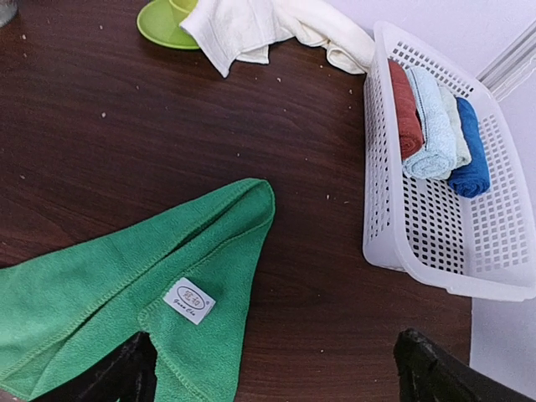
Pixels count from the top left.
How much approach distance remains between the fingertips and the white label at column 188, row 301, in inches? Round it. around 3 in
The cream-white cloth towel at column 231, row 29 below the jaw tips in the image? no
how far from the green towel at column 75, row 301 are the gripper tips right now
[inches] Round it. around 7 in
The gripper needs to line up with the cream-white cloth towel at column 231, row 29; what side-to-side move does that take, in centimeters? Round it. left by 5 cm
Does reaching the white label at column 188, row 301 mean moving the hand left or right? left
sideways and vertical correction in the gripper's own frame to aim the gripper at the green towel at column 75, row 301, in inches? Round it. left by 6 in, then down by 2 in
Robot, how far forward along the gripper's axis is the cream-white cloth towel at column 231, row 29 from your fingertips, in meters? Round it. around 0.30 m
